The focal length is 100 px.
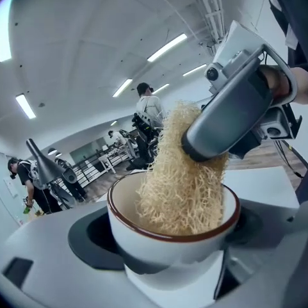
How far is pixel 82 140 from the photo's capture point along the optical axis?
4262 mm

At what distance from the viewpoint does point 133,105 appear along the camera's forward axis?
5319mm

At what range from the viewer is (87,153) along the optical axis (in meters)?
4.432

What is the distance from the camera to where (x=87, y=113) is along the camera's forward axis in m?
3.912

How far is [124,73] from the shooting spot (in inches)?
130.81

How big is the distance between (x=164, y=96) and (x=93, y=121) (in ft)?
13.769

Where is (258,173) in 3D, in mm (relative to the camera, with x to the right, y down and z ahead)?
(369, 78, 227)

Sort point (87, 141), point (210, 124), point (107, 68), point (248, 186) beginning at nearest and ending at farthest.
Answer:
1. point (210, 124)
2. point (248, 186)
3. point (107, 68)
4. point (87, 141)

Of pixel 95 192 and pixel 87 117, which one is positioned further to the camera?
pixel 87 117

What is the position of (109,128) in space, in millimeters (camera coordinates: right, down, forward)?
(-2394, -1295, 4920)

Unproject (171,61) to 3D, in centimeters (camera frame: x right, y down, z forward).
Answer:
(62.4, -414.6, 326.9)

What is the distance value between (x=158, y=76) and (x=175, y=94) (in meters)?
1.443

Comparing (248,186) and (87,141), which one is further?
(87,141)

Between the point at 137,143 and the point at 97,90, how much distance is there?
153.24 inches

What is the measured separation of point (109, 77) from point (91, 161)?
3.778 meters

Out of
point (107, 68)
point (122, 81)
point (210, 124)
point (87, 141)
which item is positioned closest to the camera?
point (210, 124)

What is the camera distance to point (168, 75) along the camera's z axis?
14.702 ft

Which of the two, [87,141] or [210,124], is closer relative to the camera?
[210,124]

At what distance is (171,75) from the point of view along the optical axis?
14.794 ft

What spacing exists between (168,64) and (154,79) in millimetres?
1260

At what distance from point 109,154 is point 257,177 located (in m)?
4.275

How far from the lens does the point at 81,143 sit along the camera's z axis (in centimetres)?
422.4

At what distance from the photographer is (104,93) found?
13.241 feet
